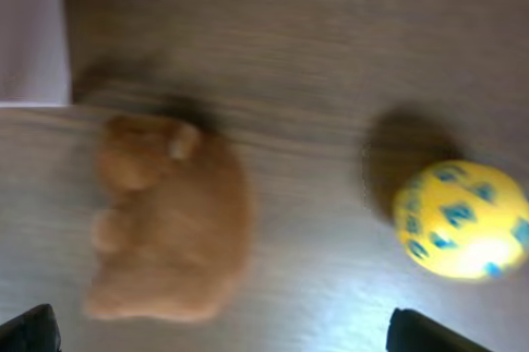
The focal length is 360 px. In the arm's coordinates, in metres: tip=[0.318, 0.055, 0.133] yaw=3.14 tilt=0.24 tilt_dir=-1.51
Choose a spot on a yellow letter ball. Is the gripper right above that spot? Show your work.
Yellow letter ball: at (465, 216)
Spot straight below the gripper: (231, 227)
Gap right in the picture ≈ 0.117 m
Gap up in the picture ≈ 0.008 m
Picture right, in the arm's axes = (cos(yaw), sin(yaw)) = (cos(3.14), sin(3.14)) = (-1.000, 0.002)
Picture up, in the arm's axes = (-sin(yaw), cos(yaw)) = (-0.002, -1.000)
Move = gap right × picture right + gap up × picture up = 0.117 × (-1.000, 0.002) + 0.008 × (-0.002, -1.000) = (-0.117, -0.008) m
New position = tip + move = (0.318, 0.055) + (-0.117, -0.008) = (0.201, 0.047) m
Distance to move = √((-0.117)² + (-0.008)²) = 0.117 m
Lined up (within 0.02 m)? 0.117 ≥ 0.02, so no
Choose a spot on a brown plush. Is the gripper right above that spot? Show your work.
Brown plush: at (171, 232)
Spot straight below the gripper: (231, 227)
Gap right in the picture ≈ -0.029 m
Gap up in the picture ≈ 0.002 m
Picture right, in the arm's axes = (cos(yaw), sin(yaw)) = (cos(3.14), sin(3.14)) = (-1.000, 0.002)
Picture up, in the arm's axes = (-sin(yaw), cos(yaw)) = (-0.002, -1.000)
Move = gap right × picture right + gap up × picture up = -0.029 × (-1.000, 0.002) + 0.002 × (-0.002, -1.000) = (0.029, -0.002) m
New position = tip + move = (0.318, 0.055) + (0.029, -0.002) = (0.347, 0.053) m
Distance to move = √(0.029² + (-0.002)²) = 0.029 m
Lined up (within 0.02 m)? 0.029 ≥ 0.02, so no
